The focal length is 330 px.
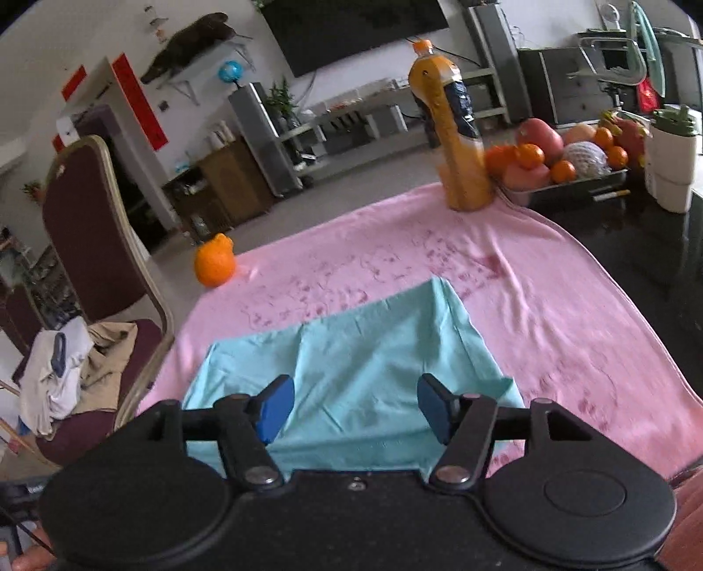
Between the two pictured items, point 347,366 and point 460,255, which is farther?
point 460,255

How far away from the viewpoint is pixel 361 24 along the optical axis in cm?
164.3

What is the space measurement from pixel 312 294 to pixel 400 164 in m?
1.849

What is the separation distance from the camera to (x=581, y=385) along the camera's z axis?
0.744 feet

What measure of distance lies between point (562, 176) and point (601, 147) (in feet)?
0.382

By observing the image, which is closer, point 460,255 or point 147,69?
point 460,255

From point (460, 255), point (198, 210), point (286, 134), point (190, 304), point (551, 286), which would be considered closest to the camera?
point (551, 286)

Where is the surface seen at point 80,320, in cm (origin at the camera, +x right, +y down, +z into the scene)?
(-55.6, 3.4, 47.8)

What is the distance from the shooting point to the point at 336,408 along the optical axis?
0.308 meters

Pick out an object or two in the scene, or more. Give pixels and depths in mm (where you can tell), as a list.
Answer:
- fruit tray (567, 176): 390 mm
- orange drink bottle (453, 141): 435 mm
- white cup (672, 163)

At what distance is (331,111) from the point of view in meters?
1.988

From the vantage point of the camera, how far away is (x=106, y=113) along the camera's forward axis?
221.1 centimetres

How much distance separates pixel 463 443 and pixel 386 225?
21.38 inches

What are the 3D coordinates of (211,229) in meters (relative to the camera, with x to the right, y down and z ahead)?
(-1.208, -0.607, 2.456)

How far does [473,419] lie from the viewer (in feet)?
0.255

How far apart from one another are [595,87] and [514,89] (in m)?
0.605

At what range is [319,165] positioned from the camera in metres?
2.229

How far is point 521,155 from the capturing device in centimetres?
41.1
